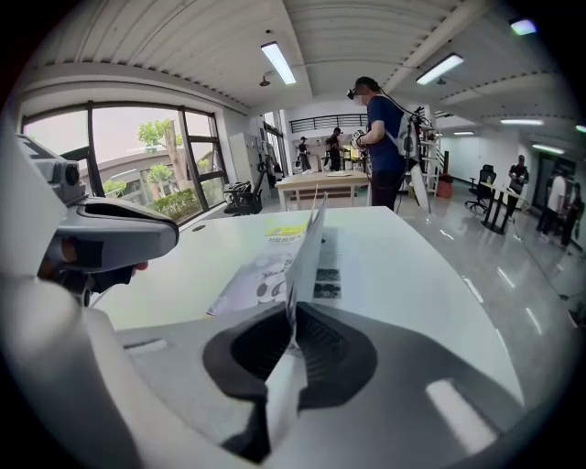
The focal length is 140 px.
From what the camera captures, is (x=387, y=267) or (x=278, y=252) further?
(x=278, y=252)

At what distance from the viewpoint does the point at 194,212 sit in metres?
2.379

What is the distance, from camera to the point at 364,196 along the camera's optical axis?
3187 millimetres

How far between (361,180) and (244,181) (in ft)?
8.899

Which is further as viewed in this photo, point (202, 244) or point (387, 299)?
point (202, 244)

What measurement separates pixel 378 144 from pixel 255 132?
13.976 feet

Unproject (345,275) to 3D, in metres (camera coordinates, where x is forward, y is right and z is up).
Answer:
(0.188, 0.075, -0.060)

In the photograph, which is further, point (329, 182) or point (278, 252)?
point (329, 182)

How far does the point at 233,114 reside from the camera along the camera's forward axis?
8.588ft

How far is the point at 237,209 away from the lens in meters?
1.970

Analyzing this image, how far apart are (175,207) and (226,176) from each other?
4.895ft

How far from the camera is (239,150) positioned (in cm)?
270.2

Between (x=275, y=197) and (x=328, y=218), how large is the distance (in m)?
4.090

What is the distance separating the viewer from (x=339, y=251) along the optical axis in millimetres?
239

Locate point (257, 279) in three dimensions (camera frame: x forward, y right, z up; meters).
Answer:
(0.196, -0.054, -0.069)

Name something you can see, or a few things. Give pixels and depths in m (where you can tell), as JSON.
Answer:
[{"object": "person", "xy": [380, 137], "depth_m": 0.777}, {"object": "wooden desk", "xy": [313, 184]}]

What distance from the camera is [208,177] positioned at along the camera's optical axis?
99.33 inches

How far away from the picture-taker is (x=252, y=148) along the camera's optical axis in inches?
115.18
